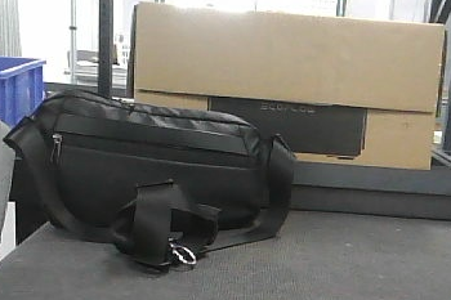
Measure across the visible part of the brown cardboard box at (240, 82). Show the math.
True size ≈ 45.7 cm
Edge pixels: (129, 74), (437, 97)
Apparent size = sqrt((437 - 129)^2 + (97 - 74)^2) = 309 px
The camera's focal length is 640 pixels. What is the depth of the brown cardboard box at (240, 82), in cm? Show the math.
Distance from the camera = focal length * true size / apparent size = 640 * 45.7 / 309 = 94.7 cm
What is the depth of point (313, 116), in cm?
94.1
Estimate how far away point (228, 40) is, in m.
0.92
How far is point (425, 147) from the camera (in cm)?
96.0
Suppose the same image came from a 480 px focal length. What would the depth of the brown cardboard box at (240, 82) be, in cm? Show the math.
Distance from the camera = focal length * true size / apparent size = 480 * 45.7 / 309 = 71.0 cm
